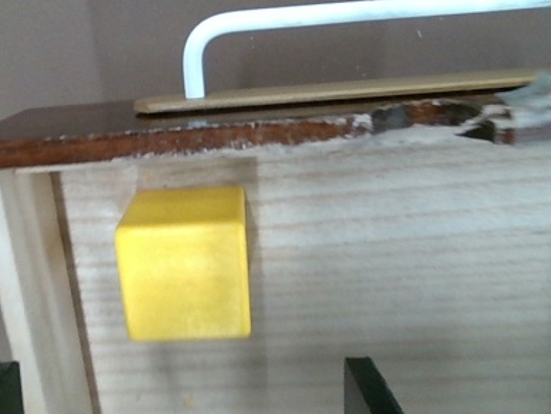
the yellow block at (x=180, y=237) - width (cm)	4.6
